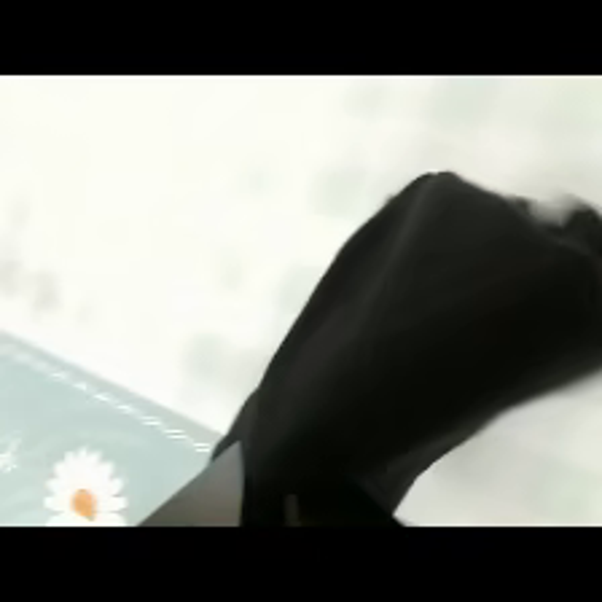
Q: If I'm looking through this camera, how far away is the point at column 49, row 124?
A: 68.0 centimeters.
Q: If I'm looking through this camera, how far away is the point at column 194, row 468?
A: 54.9 centimeters.
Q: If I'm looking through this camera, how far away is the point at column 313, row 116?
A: 48.5 centimeters.
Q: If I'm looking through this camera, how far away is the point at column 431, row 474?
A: 43.4 centimeters.
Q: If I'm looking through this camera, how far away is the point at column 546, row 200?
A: 39.0 centimeters.
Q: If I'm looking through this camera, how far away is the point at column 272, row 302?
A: 50.8 centimeters.
